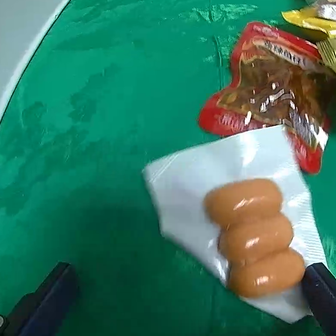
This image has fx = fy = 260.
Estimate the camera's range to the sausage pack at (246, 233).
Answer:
The depth is 10.0cm.
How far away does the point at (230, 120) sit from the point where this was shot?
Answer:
Approximately 14.8cm.
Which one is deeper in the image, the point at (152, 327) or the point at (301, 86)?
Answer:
The point at (301, 86) is farther.
